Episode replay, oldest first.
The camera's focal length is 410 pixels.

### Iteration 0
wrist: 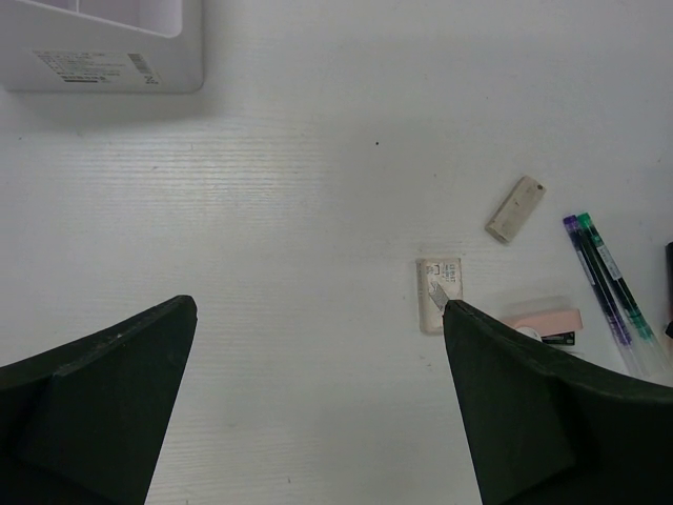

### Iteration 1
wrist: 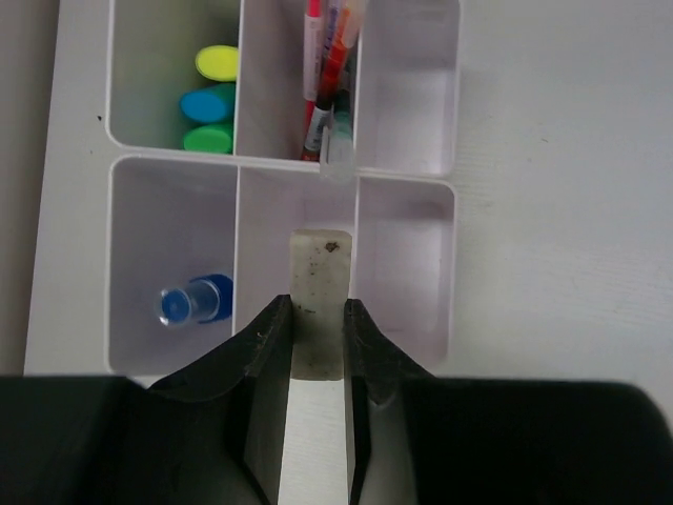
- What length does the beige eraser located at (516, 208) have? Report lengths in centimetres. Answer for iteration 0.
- 5.7 cm.
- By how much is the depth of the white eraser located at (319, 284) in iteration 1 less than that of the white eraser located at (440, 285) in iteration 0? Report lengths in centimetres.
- 16.5 cm.
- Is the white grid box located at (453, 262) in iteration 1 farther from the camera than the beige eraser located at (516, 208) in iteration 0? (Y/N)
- N.
